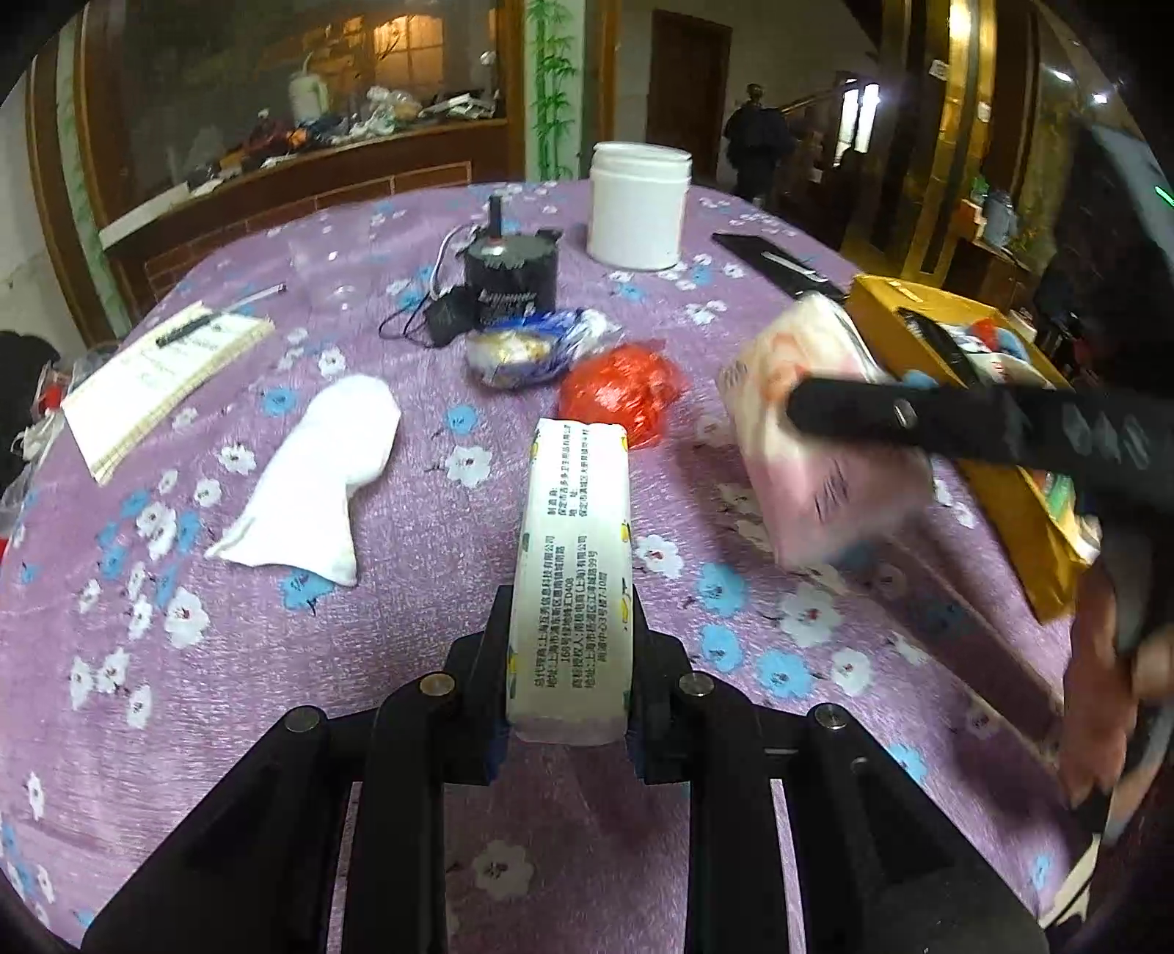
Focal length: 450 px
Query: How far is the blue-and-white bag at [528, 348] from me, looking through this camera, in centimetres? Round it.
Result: Roughly 20 cm.
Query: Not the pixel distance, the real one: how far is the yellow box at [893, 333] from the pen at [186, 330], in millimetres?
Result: Best guess: 580 mm.
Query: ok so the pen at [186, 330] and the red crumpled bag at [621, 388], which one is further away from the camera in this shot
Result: The pen.
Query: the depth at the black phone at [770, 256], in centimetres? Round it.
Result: 38 cm, roughly.
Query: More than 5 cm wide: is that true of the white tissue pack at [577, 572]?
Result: Nope.
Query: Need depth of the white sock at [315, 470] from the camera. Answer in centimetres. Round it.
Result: Looks like 16 cm.
